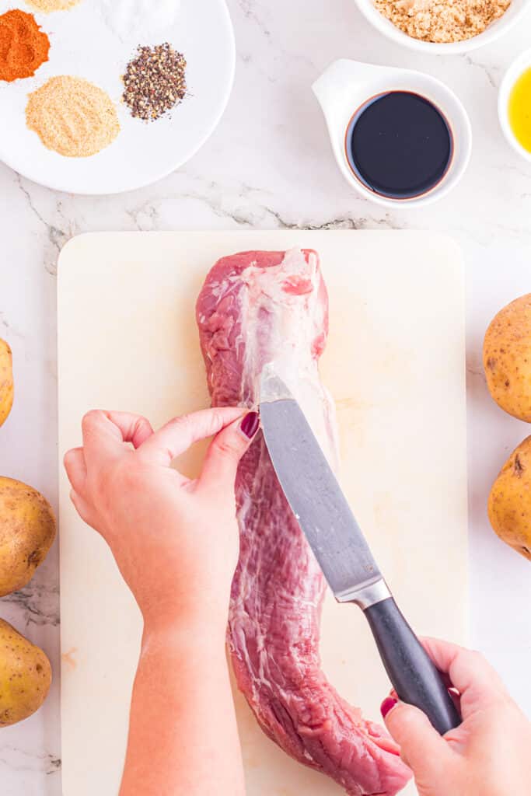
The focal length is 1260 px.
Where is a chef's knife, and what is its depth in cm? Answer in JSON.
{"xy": [346, 550], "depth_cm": 73.1}
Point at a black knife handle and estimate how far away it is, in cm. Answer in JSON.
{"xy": [410, 665], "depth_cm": 67.7}
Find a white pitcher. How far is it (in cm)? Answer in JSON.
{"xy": [371, 85], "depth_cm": 80.9}
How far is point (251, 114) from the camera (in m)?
0.853
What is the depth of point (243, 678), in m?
0.789
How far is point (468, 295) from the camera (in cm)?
84.4
